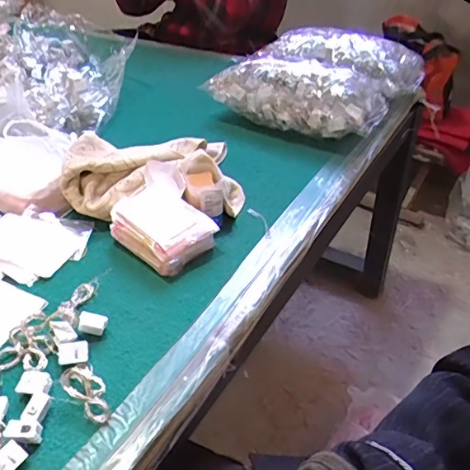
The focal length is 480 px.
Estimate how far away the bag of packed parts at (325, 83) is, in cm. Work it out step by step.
Edges: (229, 67), (414, 93)
Real size ≈ 33.9 cm
Size in the image = √((414 - 229)² + (93 - 67)²) = 187 px
Depth = focal length × real size / size in the image = 480 × 33.9 / 187 = 87.0 cm
